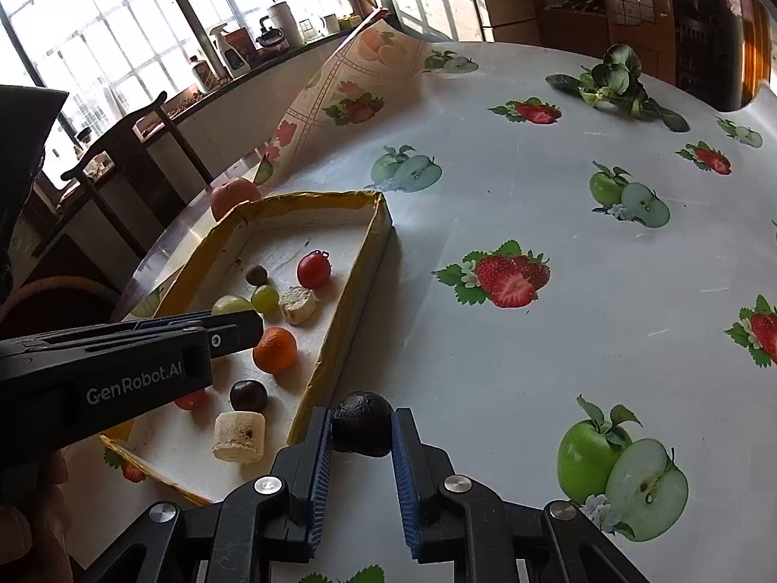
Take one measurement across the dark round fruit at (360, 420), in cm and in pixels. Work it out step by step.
Real size ≈ 2.3 cm
Edge pixels: (360, 453), (361, 391)
Apparent size = √((361 - 360)² + (453 - 391)²) = 62 px
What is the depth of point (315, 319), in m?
0.292
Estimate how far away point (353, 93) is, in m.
0.469
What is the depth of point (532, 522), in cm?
6.5
